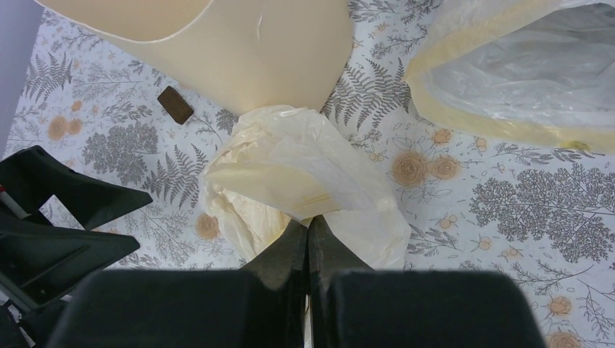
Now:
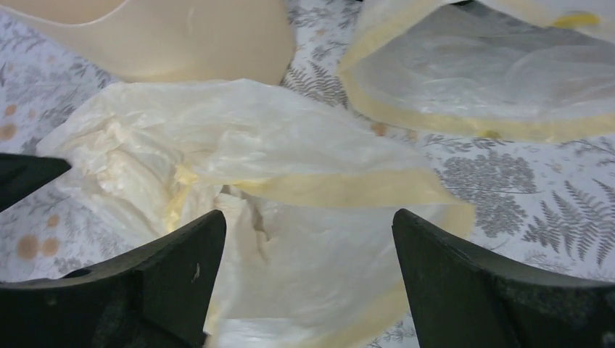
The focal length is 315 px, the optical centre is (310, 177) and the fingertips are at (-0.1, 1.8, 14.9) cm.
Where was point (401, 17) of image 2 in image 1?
[496, 21]
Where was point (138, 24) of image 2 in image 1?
[208, 37]
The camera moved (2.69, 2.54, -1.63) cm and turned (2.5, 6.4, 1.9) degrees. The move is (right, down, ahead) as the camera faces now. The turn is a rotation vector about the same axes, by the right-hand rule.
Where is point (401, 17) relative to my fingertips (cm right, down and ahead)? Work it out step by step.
In image 1: (496, 21)
Lens distortion: small
Without the rotation = (496, 21) rotated by (-2.5, -6.4, -1.9) degrees = (444, 41)
Shift in x = 444 - 401 = 43 px
Pixels from centre = 444 - 310 = 134 px
Depth = (focal length × move right - pixels from centre × move ahead) / shift = (315 × 2.69 - 134 × (-1.63)) / 43 = (847.35 - (-218.42)) / 43 = 1065.77 / 43 = 24.8 cm
Right of the camera ≈ 7.2 cm
Down from the camera ≈ -12.8 cm
Offset = (right, down, depth) - fingertips = (7.2, -12.8, 24.8) - (-0.1, 1.8, 14.9) = (7.3, -14.6, 9.9) cm
Would the fingertips close on that exact spot? no
